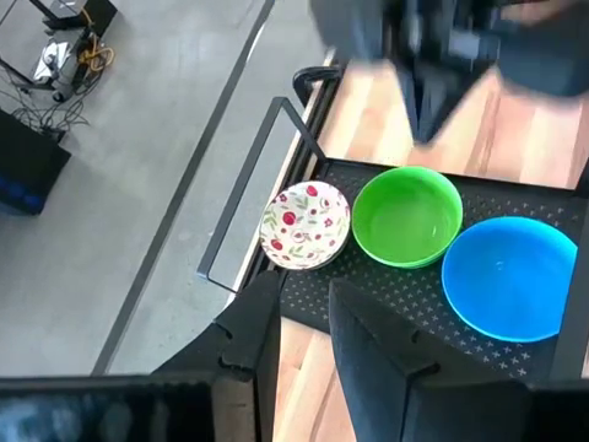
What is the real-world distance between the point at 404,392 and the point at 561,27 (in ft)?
0.606

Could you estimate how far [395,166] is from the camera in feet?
1.770

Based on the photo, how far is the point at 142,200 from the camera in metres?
2.033

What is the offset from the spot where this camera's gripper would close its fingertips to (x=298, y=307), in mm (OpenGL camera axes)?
(2, -91, -402)

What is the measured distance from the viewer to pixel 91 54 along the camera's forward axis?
2904mm

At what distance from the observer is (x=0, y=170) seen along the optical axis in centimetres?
223.8

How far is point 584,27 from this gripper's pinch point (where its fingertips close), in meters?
0.166

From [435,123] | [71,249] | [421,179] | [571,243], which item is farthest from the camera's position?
[71,249]

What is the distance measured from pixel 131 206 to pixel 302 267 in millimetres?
1801

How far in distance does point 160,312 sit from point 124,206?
0.700 m

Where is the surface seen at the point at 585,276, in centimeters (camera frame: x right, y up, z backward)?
(19.4, -3.7, -27.5)

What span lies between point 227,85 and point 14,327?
176.0cm

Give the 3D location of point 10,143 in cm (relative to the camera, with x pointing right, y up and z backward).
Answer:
(-170.6, 46.9, -226.4)

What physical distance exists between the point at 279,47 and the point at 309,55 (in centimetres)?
22.8

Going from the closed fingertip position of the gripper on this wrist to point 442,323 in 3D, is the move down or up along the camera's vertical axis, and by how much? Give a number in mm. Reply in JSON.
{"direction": "down", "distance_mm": 91}

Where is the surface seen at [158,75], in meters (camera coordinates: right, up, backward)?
(-0.860, 0.922, -2.467)

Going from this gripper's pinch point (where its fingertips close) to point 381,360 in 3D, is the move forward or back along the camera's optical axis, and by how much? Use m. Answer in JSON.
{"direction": "back", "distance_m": 0.040}

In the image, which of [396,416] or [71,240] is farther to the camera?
[71,240]

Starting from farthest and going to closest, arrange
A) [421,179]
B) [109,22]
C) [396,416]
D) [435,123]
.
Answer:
[109,22] > [421,179] > [435,123] > [396,416]

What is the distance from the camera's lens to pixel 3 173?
225.1cm

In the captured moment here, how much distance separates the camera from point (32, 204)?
2401 mm

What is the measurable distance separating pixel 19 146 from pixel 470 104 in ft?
8.595

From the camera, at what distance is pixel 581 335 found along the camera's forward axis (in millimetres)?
263

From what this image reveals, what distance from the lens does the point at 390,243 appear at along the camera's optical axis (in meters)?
0.489

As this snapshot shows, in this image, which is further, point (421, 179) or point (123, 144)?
point (123, 144)

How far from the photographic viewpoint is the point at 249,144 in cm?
187.5

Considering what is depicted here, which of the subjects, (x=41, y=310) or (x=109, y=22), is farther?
(x=109, y=22)
